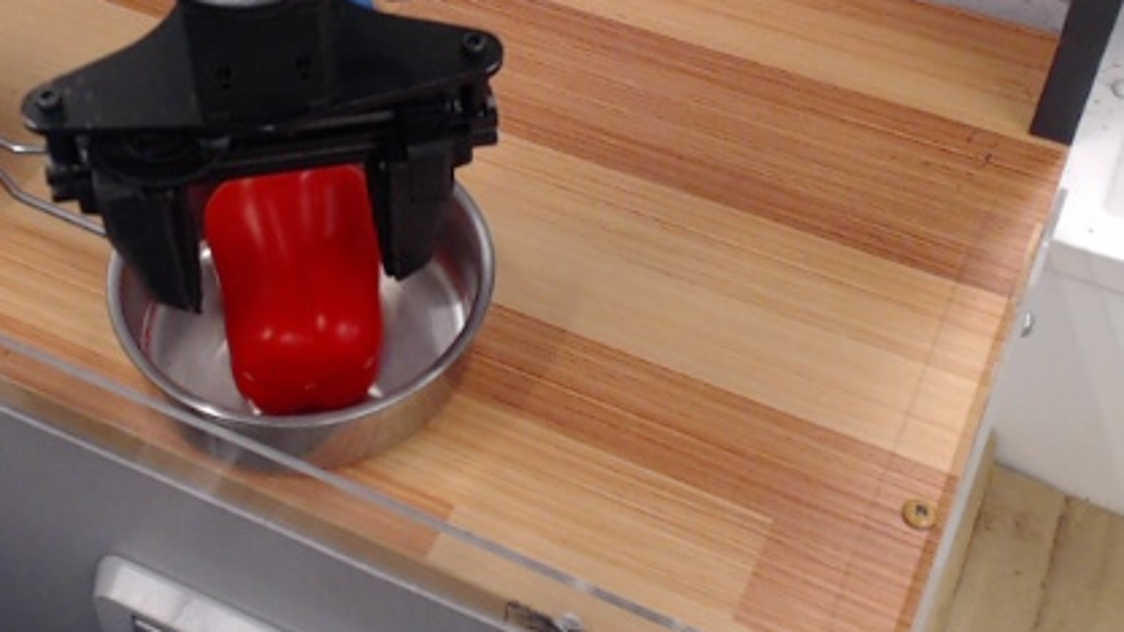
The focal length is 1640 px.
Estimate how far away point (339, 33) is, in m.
0.360
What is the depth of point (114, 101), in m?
0.348
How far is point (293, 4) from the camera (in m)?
0.310
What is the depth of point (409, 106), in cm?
36.1
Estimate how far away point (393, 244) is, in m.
0.387
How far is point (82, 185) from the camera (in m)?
0.363
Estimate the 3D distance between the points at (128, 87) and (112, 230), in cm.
3.4
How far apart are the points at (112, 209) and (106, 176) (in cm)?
0.7
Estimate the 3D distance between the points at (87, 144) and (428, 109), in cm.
7.4
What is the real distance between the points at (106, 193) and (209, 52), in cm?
4.6
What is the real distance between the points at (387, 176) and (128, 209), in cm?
6.0
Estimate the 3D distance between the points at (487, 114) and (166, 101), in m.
0.072
